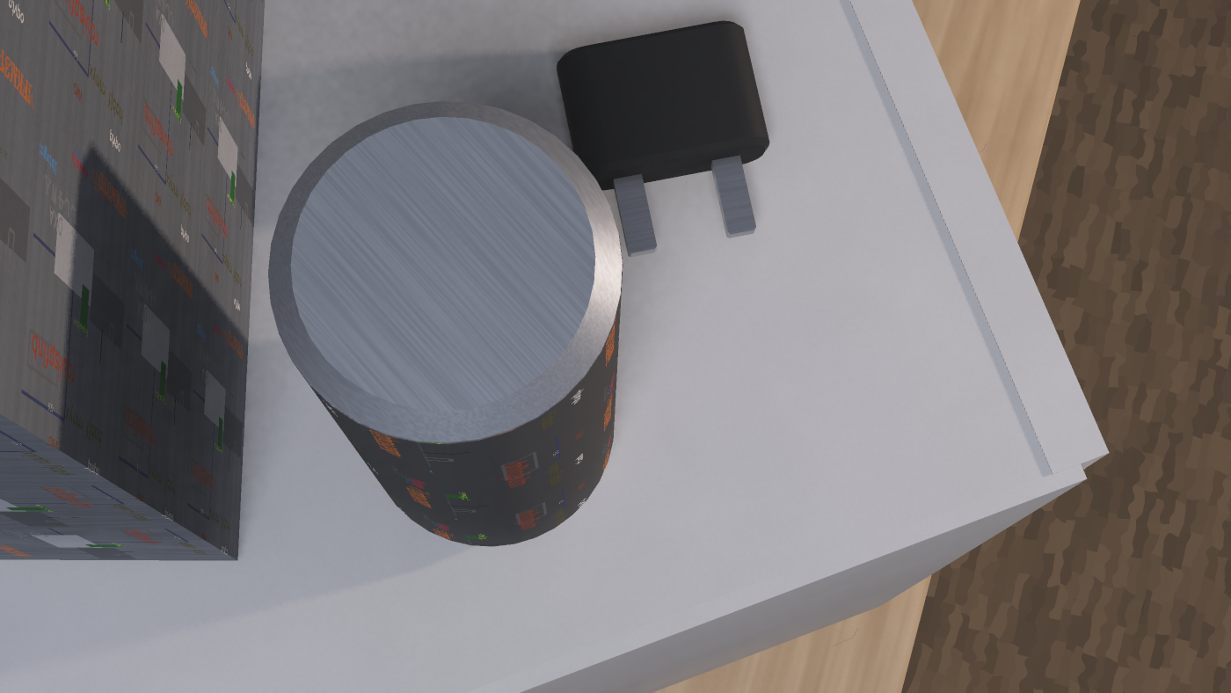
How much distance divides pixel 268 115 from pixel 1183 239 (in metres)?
1.332

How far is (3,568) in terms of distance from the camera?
0.402 metres

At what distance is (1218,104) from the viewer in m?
1.658

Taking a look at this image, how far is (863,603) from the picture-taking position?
0.621 meters

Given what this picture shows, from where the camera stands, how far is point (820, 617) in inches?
23.77

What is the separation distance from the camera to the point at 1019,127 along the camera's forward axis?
0.749 metres

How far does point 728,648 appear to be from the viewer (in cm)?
57.0

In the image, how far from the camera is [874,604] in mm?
667

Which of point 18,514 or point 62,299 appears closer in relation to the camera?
point 62,299

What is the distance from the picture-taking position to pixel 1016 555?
1.567 meters

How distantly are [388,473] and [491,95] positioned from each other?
127 millimetres

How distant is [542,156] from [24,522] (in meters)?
0.129

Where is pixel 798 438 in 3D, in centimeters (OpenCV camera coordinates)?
(4.0, 2.0, 41.0)

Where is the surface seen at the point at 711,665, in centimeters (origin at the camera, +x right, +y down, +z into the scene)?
(3.3, 11.0, 65.2)

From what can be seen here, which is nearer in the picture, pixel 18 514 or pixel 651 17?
pixel 18 514

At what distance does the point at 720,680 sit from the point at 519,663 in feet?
1.022

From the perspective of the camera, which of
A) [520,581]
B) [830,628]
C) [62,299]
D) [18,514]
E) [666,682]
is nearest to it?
[62,299]
